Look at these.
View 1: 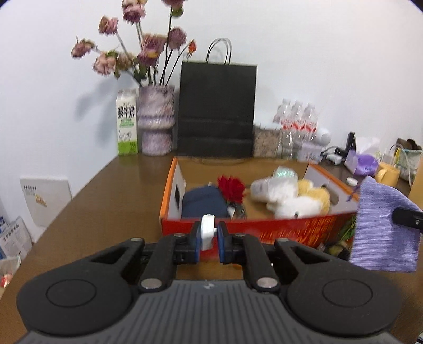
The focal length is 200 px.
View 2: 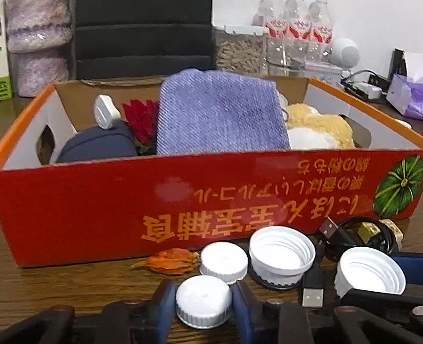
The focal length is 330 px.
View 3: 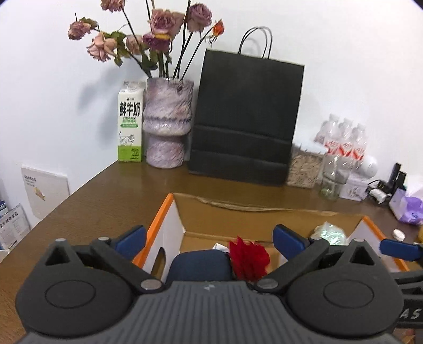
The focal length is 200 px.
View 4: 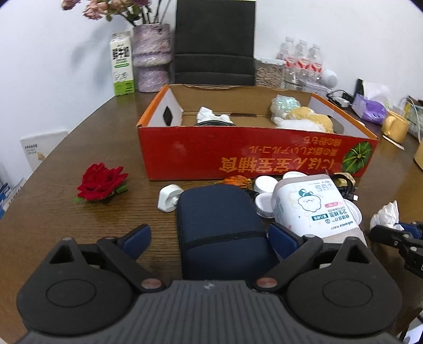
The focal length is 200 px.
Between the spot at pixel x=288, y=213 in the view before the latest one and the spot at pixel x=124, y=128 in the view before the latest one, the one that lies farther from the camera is the spot at pixel x=124, y=128 in the view before the latest one.
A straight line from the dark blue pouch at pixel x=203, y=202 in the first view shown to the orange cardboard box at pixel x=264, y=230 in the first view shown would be 107mm long.
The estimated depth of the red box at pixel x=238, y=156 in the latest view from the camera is 211mm.
